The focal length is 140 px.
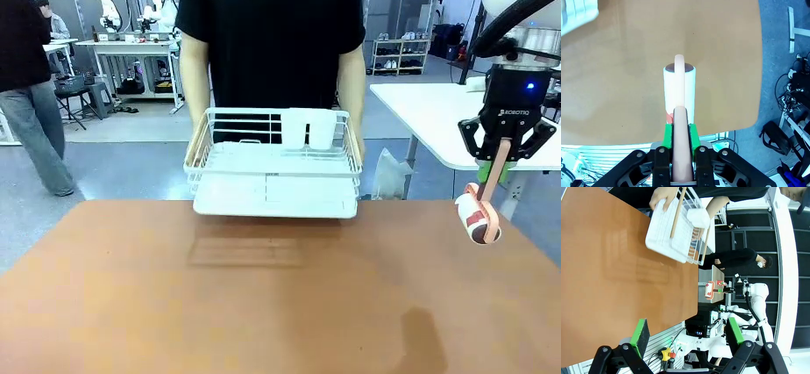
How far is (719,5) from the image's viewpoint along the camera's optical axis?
1.001ft

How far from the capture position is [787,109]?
150.9 centimetres

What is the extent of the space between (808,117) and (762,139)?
809mm

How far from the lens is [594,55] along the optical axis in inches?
13.43

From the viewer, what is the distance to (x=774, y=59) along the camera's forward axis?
1271mm

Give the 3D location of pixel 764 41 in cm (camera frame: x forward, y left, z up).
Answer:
(119.2, -77.1, 50.7)

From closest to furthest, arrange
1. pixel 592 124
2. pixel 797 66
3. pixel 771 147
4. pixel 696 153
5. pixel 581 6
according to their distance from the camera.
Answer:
pixel 696 153 → pixel 581 6 → pixel 592 124 → pixel 797 66 → pixel 771 147

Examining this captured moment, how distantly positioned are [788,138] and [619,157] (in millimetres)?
1766

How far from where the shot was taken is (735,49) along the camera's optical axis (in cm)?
35.2

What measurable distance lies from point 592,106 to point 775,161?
2.772m

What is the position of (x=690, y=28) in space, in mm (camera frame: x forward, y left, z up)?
(329, -13, 161)

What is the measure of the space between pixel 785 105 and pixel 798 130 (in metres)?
0.364

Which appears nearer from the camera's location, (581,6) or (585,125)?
(581,6)

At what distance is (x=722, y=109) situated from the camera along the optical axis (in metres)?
0.421

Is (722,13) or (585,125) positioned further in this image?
(585,125)

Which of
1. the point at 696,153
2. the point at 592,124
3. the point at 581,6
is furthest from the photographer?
the point at 592,124

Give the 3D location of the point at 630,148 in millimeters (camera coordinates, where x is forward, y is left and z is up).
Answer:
(605, 258, -255)

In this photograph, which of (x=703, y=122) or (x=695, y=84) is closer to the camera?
(x=695, y=84)

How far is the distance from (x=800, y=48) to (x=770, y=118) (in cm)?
94.7

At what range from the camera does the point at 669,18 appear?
316mm

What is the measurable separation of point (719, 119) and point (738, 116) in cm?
6.6

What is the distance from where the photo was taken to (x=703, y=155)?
9.8 cm

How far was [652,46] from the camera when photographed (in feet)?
1.126
